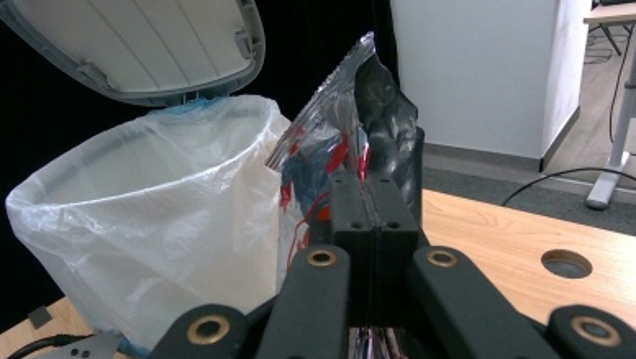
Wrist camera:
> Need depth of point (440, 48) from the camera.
Point (440, 48) sits about 170.1 cm away.
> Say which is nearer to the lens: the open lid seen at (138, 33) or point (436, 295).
The nearer one is point (436, 295).
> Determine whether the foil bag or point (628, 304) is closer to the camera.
The foil bag is nearer.
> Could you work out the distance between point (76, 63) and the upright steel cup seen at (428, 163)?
This photo doesn't show any upright steel cup.
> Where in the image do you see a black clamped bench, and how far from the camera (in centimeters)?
I can't tell, because I don't see any black clamped bench.
